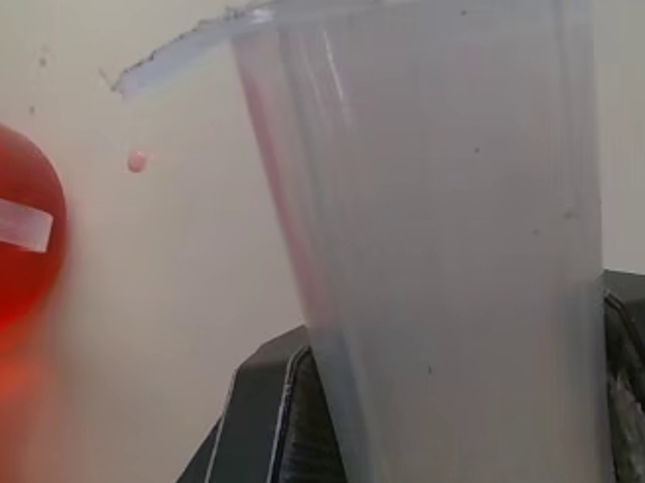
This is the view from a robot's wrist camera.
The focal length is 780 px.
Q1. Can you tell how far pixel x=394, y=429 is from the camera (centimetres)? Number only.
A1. 7.6

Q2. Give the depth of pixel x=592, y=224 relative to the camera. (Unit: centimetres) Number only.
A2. 7.4

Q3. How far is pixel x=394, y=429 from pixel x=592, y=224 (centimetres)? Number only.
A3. 2.8

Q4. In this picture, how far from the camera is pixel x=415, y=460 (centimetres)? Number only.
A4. 7.7

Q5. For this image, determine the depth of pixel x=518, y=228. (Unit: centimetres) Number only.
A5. 7.1

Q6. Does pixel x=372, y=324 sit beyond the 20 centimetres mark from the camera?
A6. no

